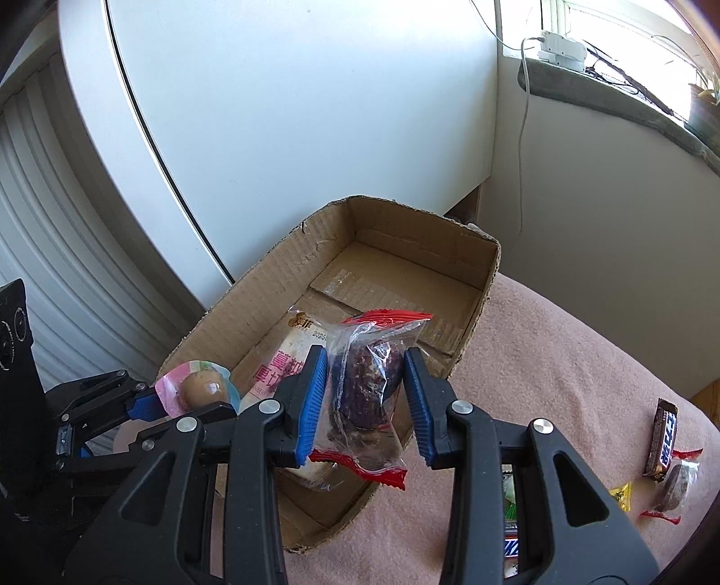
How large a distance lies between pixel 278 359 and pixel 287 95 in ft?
0.752

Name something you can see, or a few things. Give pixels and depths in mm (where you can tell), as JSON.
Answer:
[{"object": "cardboard box", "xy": [491, 270]}, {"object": "pink cloth", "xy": [562, 359], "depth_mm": 188}, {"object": "chocolate bar", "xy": [663, 438]}]

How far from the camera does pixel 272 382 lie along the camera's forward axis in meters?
0.177

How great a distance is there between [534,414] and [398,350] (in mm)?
153

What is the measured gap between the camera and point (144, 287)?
0.998ft

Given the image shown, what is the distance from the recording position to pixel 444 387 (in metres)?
0.089

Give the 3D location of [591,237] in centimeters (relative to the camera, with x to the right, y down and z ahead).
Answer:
(52.1, -10.5, 46.0)

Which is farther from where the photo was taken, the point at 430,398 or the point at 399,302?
the point at 399,302

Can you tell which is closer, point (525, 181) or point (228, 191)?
point (228, 191)

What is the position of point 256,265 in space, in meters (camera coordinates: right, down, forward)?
(-0.090, -0.015, 0.226)

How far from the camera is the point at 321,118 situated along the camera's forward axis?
9.72 inches

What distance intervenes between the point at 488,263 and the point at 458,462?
0.621 feet

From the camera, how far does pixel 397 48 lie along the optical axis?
248mm

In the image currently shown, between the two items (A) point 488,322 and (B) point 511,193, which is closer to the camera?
(A) point 488,322

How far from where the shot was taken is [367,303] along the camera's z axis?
25.3 cm

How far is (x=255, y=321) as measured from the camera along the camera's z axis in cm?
23.7

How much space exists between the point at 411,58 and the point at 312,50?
153 mm

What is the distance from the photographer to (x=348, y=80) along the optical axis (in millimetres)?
238
